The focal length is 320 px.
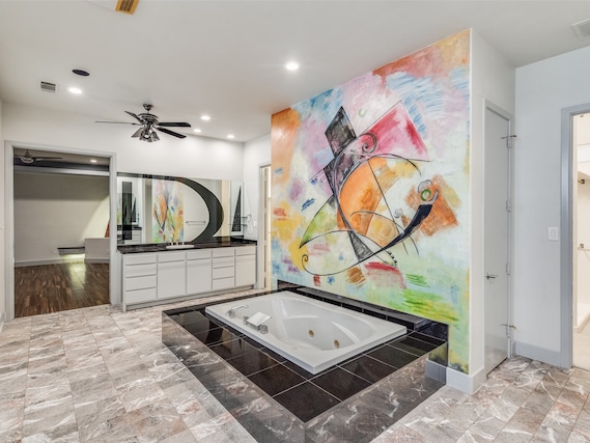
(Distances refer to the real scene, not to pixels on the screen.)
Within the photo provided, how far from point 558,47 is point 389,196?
1726 mm

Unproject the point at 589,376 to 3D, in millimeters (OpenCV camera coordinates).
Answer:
(2319, 1218, 2595)

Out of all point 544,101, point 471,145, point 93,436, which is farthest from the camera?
point 544,101

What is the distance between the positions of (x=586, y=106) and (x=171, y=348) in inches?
159

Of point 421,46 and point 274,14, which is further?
point 421,46

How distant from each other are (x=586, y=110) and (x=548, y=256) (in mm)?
1202

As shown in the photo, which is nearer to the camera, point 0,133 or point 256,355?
point 256,355

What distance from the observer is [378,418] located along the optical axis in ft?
6.54

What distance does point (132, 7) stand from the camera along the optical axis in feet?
6.84

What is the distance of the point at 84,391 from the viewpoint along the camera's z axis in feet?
7.65

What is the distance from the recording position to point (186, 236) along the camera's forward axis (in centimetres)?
534

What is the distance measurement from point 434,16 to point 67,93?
3.73 meters

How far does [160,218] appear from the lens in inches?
199

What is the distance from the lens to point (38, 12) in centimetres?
216

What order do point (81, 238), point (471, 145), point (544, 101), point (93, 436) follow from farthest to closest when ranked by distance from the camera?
1. point (81, 238)
2. point (544, 101)
3. point (471, 145)
4. point (93, 436)

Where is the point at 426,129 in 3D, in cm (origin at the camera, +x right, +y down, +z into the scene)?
(104, -73, 258)

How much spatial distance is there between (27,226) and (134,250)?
5.53 m

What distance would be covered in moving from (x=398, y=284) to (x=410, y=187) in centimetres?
82

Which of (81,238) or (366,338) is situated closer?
(366,338)

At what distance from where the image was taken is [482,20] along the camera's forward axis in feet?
7.36

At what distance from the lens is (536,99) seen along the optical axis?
285cm

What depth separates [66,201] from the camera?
27.7ft

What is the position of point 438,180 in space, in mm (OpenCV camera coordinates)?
(1097, -318, 2511)
